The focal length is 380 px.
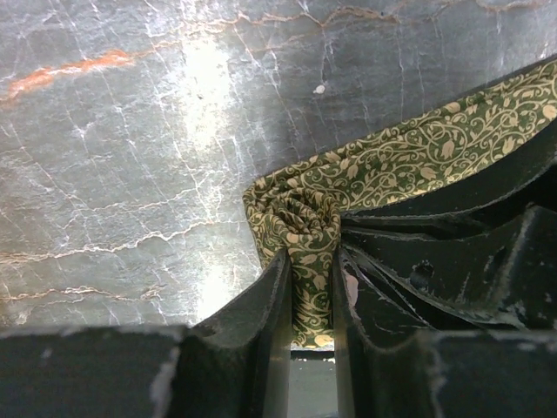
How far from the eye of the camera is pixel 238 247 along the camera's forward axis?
20.3 cm

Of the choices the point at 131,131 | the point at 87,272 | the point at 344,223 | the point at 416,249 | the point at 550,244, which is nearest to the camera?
the point at 550,244

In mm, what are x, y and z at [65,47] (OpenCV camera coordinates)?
(-85, -65, 160)

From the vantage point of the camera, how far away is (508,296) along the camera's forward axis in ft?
0.195

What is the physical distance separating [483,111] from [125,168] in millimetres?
166

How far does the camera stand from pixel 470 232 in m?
0.101

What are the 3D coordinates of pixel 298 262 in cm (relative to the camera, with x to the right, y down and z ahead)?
(0.7, 1.8, 12.4)

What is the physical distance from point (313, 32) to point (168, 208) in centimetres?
10.7

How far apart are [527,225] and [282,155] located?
126mm

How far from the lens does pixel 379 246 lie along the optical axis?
0.124 m

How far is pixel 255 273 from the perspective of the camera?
0.211 meters

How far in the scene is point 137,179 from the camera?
18.6 cm

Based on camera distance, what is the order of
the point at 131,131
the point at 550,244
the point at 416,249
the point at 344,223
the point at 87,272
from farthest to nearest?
the point at 87,272 → the point at 131,131 → the point at 344,223 → the point at 416,249 → the point at 550,244

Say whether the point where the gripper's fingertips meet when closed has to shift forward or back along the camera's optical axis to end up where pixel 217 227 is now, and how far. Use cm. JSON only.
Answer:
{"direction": "forward", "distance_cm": 4.9}

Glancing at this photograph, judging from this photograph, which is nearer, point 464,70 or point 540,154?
point 540,154

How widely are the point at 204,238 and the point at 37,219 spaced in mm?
81

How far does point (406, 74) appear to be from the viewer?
16.1 centimetres

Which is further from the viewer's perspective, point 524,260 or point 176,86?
point 176,86

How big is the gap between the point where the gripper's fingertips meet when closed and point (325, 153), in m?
0.053

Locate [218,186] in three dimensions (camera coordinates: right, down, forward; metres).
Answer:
(-0.028, -0.011, 0.187)

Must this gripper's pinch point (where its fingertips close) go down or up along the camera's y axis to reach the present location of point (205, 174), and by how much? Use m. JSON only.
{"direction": "up", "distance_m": 0.035}

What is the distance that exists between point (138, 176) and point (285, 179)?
7.0 centimetres

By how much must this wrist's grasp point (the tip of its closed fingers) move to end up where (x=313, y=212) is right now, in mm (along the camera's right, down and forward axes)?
(3, -17, 26)

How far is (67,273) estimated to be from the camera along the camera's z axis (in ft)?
0.696

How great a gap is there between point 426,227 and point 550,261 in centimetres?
5.5

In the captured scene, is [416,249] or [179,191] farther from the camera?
[179,191]

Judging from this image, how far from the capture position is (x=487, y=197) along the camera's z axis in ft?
0.305
